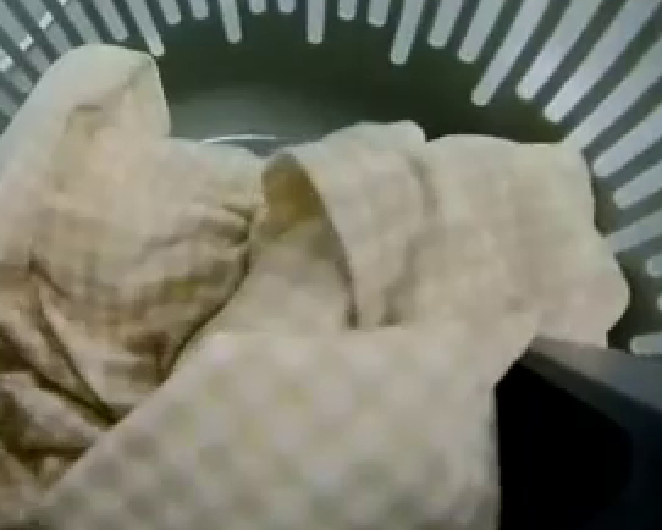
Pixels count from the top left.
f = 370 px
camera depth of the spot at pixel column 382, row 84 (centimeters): 17.3
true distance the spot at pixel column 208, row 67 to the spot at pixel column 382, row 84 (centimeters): 9.1
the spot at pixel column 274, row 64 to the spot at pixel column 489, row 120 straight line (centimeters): 10.8
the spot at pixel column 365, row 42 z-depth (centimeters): 15.7
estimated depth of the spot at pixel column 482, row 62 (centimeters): 14.3
